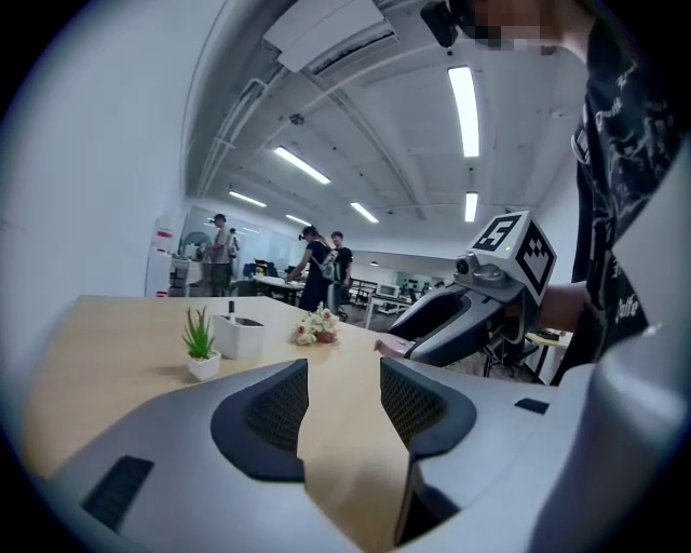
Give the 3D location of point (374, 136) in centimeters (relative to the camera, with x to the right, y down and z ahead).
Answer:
(49.1, -233.1, 213.8)

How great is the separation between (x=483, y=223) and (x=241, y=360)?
19.311 feet

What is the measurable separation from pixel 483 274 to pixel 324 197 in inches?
224.20

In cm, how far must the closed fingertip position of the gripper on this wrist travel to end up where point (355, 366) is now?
36.4

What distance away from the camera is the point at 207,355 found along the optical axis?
0.230 meters

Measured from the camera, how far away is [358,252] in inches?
219.69

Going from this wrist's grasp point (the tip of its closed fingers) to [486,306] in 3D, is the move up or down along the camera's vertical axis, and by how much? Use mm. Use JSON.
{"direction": "up", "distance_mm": 28}

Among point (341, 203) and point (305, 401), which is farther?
point (341, 203)

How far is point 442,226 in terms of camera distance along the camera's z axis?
14.925 ft

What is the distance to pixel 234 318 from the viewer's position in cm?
38.2

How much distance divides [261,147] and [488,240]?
145.50 inches

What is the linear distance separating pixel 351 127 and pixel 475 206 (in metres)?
2.777

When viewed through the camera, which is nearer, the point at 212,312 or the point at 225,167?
the point at 212,312

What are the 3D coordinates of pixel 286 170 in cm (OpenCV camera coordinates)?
(-155.4, -296.7, 381.2)

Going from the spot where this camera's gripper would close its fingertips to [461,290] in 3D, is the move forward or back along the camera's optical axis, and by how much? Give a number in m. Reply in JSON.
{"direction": "forward", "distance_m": 0.060}

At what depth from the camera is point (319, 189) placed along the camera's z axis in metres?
4.660

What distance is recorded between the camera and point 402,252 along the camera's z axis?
4.983 m

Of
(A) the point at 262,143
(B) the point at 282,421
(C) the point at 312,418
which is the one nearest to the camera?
(B) the point at 282,421

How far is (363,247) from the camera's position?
5.492 metres

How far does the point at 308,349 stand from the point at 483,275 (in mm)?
467

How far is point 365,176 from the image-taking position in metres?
3.693

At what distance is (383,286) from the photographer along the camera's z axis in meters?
3.384

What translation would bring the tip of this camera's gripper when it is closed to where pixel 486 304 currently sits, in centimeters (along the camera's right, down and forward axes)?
(12.7, -3.0, 1.5)

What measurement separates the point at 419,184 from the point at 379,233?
7.408ft

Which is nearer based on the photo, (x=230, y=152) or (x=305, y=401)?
(x=305, y=401)

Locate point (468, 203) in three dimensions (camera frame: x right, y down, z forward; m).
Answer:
(2.401, -1.469, 2.546)

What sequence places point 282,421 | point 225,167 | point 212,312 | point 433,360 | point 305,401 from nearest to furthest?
point 282,421 → point 305,401 → point 433,360 → point 212,312 → point 225,167
